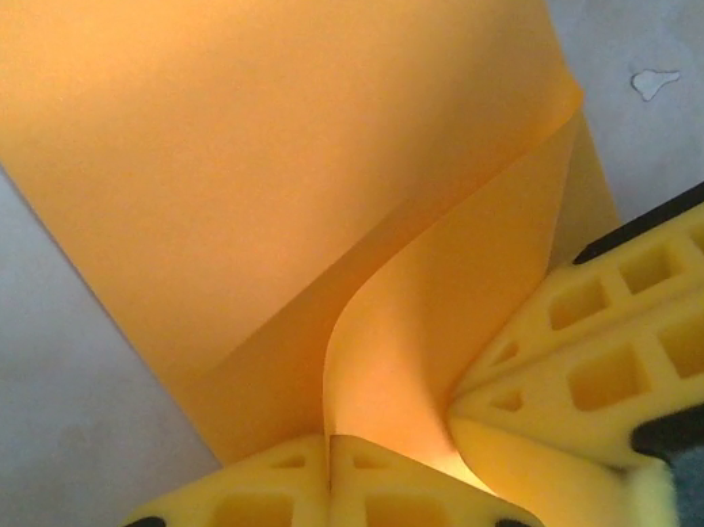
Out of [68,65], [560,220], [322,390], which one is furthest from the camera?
[560,220]

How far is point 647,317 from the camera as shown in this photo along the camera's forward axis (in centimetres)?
7.6

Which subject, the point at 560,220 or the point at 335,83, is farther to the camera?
the point at 560,220

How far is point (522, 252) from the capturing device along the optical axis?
0.349 ft

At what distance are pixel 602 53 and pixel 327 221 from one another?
0.239 ft

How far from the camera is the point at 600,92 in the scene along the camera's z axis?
0.116 m

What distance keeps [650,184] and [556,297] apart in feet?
0.166

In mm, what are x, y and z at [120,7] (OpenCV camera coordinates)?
(-32, -35, 71)

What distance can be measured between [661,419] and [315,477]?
44 millimetres

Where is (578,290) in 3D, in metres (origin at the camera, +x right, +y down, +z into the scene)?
(0.039, 0.005, 0.095)

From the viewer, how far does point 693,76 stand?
0.130 m

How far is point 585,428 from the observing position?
0.068 metres

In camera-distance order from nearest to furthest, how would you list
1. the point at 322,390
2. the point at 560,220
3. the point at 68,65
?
1. the point at 68,65
2. the point at 322,390
3. the point at 560,220

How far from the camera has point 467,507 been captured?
0.068 meters

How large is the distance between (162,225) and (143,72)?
22 millimetres

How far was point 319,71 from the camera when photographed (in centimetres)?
8.6

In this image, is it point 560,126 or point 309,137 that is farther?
point 560,126

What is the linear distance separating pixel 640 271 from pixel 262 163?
0.209 feet

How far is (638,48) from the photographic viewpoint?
0.120 metres

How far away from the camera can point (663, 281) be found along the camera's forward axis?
8.1cm

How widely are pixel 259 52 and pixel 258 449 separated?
64mm

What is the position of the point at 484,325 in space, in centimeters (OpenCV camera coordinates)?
(2.5, 1.2, 10.2)

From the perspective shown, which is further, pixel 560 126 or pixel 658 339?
pixel 560 126
